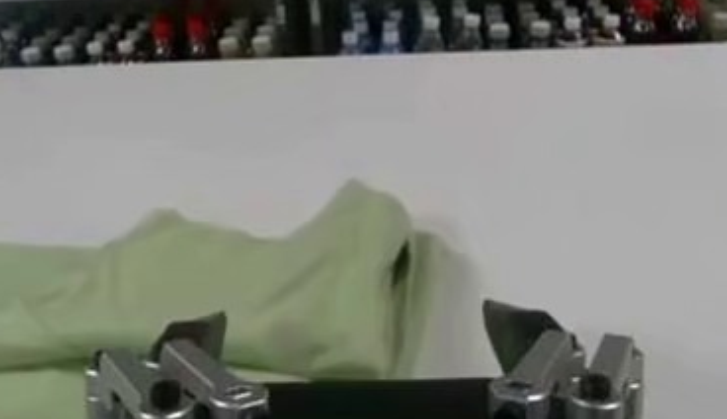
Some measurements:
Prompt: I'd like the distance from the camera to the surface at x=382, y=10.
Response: 148.3 cm

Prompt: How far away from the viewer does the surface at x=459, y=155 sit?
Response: 44.5 cm

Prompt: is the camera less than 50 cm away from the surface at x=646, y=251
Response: yep

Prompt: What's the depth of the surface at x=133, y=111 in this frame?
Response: 51.6 cm

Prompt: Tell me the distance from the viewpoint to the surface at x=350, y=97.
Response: 51.8 cm

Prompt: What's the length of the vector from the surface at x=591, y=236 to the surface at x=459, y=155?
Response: 11.0 cm

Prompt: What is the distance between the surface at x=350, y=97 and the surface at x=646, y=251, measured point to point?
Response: 25.4 cm

